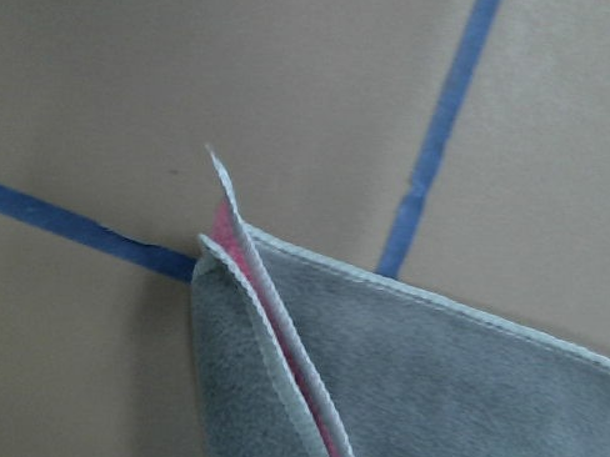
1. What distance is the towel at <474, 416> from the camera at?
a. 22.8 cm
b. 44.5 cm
a
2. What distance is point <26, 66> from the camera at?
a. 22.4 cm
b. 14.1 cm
a
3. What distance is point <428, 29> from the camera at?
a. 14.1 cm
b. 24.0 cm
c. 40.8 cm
b
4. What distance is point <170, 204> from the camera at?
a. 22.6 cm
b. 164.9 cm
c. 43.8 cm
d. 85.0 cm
a
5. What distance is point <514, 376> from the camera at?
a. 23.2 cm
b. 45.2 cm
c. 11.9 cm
a
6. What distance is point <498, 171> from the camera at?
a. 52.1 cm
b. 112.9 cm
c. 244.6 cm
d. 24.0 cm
d
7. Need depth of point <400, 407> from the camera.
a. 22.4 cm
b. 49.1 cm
a
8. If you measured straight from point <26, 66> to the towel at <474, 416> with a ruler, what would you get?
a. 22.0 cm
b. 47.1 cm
a
